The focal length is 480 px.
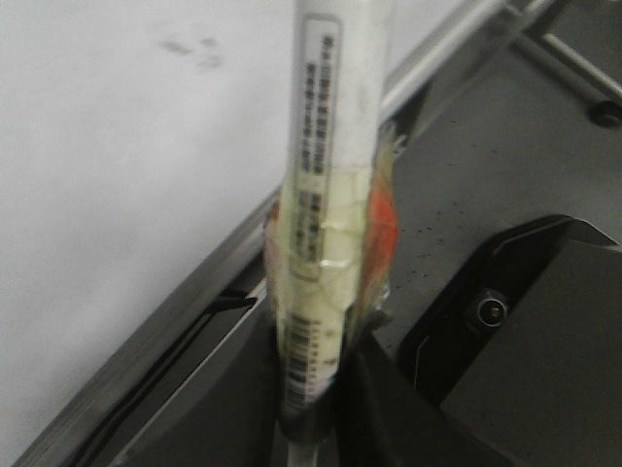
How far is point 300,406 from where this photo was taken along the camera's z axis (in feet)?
0.331

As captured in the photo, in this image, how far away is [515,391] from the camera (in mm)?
678

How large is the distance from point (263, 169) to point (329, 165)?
156 mm

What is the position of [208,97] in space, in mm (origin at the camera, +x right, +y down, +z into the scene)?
(-43, -48, 199)

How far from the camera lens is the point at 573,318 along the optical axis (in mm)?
671

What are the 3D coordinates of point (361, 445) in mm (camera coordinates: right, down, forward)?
(8, 38, 79)

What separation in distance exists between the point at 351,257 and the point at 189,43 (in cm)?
13.2

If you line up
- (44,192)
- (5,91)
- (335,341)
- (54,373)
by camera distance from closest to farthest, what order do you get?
(335,341) < (5,91) < (44,192) < (54,373)

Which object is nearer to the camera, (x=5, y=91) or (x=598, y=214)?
(x=5, y=91)

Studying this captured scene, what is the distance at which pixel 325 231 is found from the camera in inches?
3.29

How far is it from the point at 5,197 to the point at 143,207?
0.050m

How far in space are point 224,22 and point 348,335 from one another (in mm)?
140

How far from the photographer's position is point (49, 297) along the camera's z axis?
19.9cm

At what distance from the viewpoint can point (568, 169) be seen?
976 millimetres

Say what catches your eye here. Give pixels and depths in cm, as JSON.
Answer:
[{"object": "taped marker", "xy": [326, 196], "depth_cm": 8.1}]

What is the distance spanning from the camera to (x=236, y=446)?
2.54 inches

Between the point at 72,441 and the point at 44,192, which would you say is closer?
the point at 44,192

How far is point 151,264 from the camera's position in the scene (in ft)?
0.723
